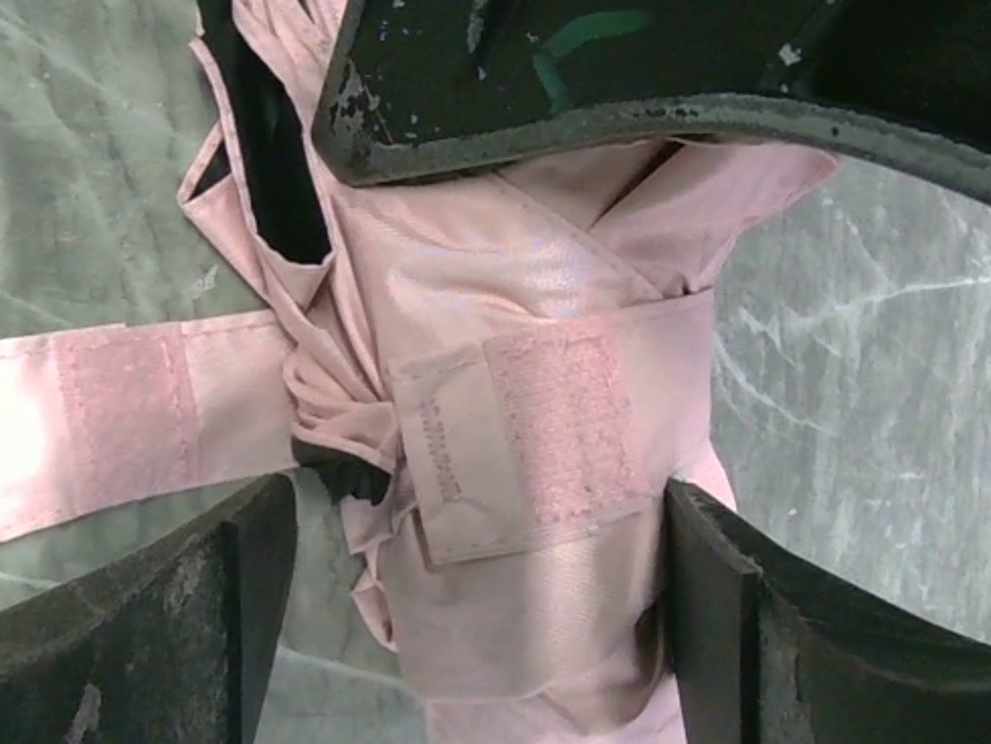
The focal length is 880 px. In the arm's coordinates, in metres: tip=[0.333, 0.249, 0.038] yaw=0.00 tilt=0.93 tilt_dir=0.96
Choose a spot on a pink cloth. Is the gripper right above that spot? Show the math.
Pink cloth: pixel (496, 324)
Going straight down, the gripper lands at: (475, 501)
Offset right in the picture ≈ -0.009 m (measured in the arm's xy plane; from this camera angle, the point appears right of the landing spot)
Offset up in the picture ≈ 0.031 m
Picture right, in the arm's axes = (cos(yaw), sin(yaw)) = (cos(0.00), sin(0.00)) = (1.000, 0.000)
Picture up, in the arm's axes = (-sin(yaw), cos(yaw)) = (0.000, 1.000)
Move = offset right * picture right + offset up * picture up = -0.009 * (1.000, 0.000) + 0.031 * (0.000, 1.000) = (-0.009, 0.031) m
Goal = tip + move = (0.333, 0.249) + (-0.009, 0.031) = (0.324, 0.280) m
Length of the move = sqrt((-0.009)^2 + 0.031^2) = 0.032 m
Lined up (within 0.02 m)? 0.032 >= 0.02, so no
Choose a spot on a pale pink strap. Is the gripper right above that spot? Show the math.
Pale pink strap: pixel (116, 415)
Going straight down, the gripper lands at: (475, 501)
Offset right in the picture ≈ -0.049 m
Offset up in the picture ≈ 0.015 m
Picture right, in the arm's axes = (cos(yaw), sin(yaw)) = (cos(0.00), sin(0.00)) = (1.000, 0.000)
Picture up, in the arm's axes = (-sin(yaw), cos(yaw)) = (0.000, 1.000)
Move = offset right * picture right + offset up * picture up = -0.049 * (1.000, 0.000) + 0.015 * (0.000, 1.000) = (-0.049, 0.015) m
Goal = tip + move = (0.333, 0.249) + (-0.049, 0.015) = (0.284, 0.264) m
Length of the move = sqrt((-0.049)^2 + 0.015^2) = 0.051 m
Lined up (within 0.02 m)? 0.051 >= 0.02, so no
